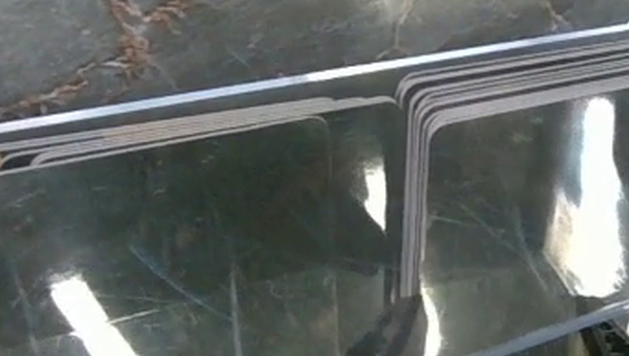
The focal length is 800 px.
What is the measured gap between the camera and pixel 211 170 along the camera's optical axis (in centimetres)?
13.1

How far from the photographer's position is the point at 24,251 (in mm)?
127

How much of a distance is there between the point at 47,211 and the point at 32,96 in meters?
0.016

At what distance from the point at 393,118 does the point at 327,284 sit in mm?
32

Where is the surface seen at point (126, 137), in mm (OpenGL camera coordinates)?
(-26, 6, -127)

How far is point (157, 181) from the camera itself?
5.09 inches

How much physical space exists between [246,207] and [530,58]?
0.056 metres

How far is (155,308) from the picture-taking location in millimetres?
138

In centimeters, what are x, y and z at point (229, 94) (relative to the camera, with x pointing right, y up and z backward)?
(-1.2, 1.3, -13.1)

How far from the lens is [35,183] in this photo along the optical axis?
12.4 centimetres

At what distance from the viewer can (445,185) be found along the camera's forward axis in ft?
0.451

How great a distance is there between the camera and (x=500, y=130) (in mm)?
138

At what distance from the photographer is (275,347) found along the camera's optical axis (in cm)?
14.7

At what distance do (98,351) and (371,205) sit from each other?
49mm

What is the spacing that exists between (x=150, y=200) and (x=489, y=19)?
0.063 metres

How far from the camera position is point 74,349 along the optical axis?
0.137 m

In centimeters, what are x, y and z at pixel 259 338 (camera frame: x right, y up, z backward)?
(-0.9, -2.8, -14.6)
